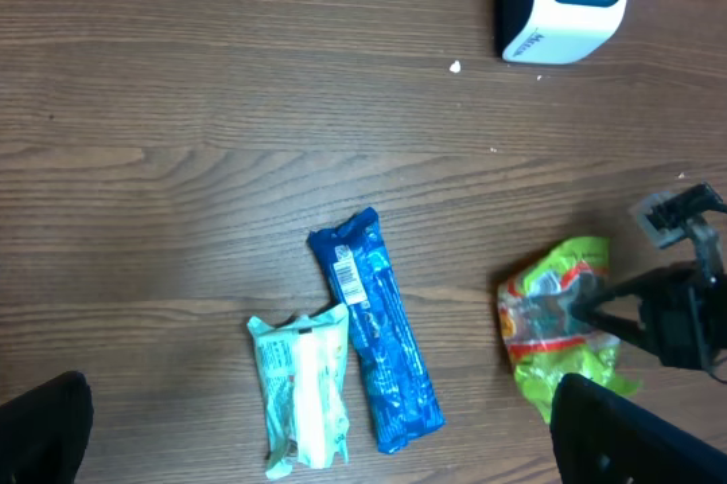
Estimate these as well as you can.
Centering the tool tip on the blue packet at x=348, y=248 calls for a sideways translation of 1in to the right.
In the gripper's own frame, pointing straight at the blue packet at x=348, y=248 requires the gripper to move down.
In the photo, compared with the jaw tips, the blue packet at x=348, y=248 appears higher.
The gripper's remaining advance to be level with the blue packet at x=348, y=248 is 10in.
